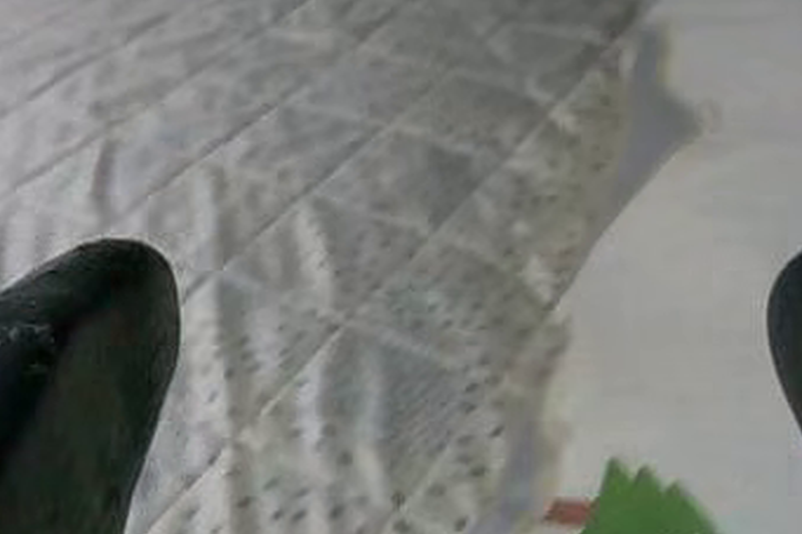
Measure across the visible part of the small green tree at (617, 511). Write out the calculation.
Physical size ≈ 5.3 cm
Edges: (546, 511), (706, 511)
Apparent size = 706 - 546 = 160 px
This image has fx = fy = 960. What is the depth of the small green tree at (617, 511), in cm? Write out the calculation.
Distance = focal length × physical size / apparent size = 960 × 5.3 / 160 = 31.8 cm
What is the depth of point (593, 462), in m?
0.329
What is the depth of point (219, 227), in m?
0.624
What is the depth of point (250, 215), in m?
0.634
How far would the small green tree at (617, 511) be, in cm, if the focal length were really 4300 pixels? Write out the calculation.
Distance = focal length × physical size / apparent size = 4300 × 5.3 / 160 = 142.4 cm
